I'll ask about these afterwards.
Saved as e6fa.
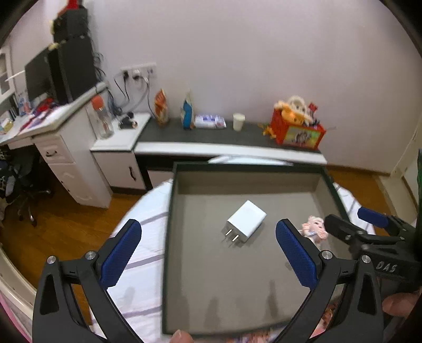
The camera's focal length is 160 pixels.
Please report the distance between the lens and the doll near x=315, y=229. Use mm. Maybe 184 mm.
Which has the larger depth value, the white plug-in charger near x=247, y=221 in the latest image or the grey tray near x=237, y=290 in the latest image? It's the white plug-in charger.
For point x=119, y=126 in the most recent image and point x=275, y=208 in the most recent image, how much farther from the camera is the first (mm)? Point x=119, y=126 in the most recent image is 623 mm farther back.
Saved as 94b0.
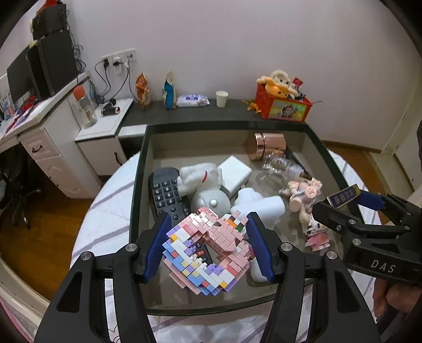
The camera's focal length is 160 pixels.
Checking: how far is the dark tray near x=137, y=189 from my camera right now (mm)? About 164 mm.
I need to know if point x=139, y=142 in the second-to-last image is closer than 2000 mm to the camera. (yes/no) Yes
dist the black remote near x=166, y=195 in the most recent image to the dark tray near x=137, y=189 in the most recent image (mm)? approx 40 mm
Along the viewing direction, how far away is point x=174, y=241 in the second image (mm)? Approximately 91 mm.
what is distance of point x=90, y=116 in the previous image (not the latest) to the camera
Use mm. 726 mm from the camera.
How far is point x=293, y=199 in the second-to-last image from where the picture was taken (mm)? About 274 mm from the camera.
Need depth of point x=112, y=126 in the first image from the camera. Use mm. 871 mm.
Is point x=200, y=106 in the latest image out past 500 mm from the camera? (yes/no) Yes
